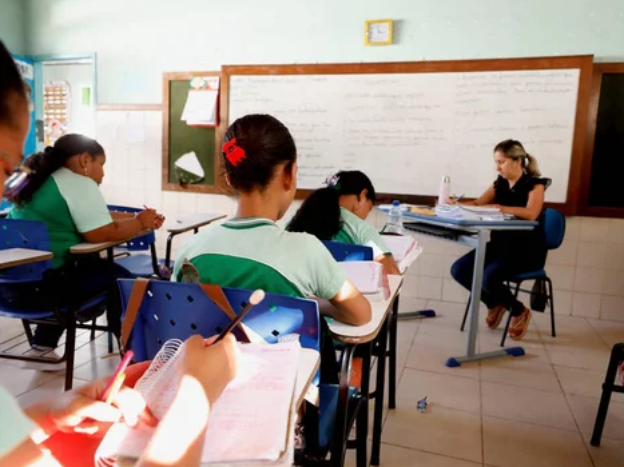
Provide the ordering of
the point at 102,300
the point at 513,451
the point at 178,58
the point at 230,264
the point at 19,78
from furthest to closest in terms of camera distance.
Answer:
the point at 178,58
the point at 102,300
the point at 513,451
the point at 230,264
the point at 19,78

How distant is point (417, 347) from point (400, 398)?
0.68 m

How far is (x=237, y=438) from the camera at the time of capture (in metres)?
0.62

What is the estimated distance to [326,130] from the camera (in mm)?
4045

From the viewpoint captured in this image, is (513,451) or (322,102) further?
(322,102)

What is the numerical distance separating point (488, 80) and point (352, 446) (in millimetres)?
2988

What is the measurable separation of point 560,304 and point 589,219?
0.68 meters

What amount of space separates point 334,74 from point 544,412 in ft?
9.41

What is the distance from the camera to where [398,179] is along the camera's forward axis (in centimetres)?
391

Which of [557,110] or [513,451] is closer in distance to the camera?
[513,451]

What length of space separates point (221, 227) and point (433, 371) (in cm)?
189

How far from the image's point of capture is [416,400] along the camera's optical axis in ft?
7.83

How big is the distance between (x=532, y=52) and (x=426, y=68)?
2.48ft

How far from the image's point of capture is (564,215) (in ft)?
11.7

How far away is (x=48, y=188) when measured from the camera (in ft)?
7.74

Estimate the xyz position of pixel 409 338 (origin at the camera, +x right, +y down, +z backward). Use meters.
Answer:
(0.64, 0.69, -3.19)

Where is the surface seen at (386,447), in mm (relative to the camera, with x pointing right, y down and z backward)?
(308, 881, -2002)

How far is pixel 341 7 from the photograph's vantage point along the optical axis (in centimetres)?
391

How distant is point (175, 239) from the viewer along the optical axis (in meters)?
4.76

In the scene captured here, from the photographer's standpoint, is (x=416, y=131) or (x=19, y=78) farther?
(x=416, y=131)

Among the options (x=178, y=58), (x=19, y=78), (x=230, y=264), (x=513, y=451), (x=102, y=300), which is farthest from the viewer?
(x=178, y=58)

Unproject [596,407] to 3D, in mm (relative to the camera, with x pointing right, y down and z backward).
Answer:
(1396, 854, -2386)

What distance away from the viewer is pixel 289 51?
409 centimetres
